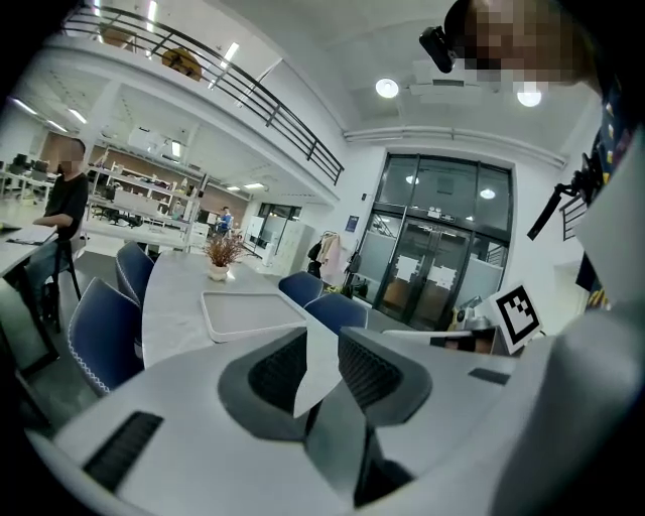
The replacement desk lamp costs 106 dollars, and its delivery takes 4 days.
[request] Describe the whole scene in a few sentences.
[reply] A gripper with two dark-padded fingers points toward a long pale table holding a tray and a small vase of dried flowers, with blue chairs around it. A person in a dark top sits at a desk on the left, and another person, with a blurred face, is close by at the upper right. Behind them are a railed upper level, shelves and dark-framed glass doors.
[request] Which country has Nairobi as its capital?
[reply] Kenya
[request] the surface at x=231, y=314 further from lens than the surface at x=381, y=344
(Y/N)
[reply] Y
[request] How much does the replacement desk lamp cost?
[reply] The replacement desk lamp costs 106 dollars.
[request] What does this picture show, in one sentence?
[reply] It is a wide-angle view of a bright, modern office with a long table, blue chairs and a gripper's dark-padded fingers in the foreground.
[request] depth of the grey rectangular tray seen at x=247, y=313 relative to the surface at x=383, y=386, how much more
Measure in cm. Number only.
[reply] 45.3
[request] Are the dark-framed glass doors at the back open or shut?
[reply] Shut
